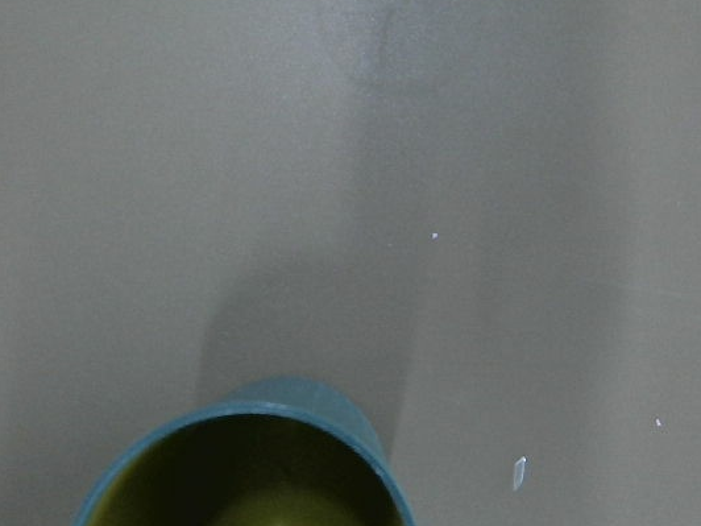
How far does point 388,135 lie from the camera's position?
0.825 ft

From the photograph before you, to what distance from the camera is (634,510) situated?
0.793 ft

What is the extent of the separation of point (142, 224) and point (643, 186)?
0.21 meters

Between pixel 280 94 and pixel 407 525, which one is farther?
pixel 280 94

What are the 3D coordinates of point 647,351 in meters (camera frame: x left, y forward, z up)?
(-0.123, 0.247, -0.037)

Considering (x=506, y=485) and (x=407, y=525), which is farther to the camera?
(x=506, y=485)

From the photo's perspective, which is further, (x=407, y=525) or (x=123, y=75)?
(x=123, y=75)

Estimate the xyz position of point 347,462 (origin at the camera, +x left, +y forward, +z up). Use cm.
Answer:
(0.1, 23.9, -7.8)

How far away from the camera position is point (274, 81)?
252 mm

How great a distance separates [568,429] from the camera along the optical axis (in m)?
0.24

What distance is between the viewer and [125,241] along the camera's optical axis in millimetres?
244

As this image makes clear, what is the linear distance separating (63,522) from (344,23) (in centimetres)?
22.6

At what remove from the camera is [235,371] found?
0.24m

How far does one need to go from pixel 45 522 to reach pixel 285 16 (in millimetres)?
220

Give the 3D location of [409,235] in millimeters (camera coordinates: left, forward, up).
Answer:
(-24, 248, 11)

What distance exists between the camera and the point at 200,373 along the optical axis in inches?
9.49

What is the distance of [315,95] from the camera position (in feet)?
0.83

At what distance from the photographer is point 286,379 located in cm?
23.8

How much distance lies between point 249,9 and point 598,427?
22.4cm

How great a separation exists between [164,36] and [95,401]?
0.485 ft

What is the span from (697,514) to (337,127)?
216mm
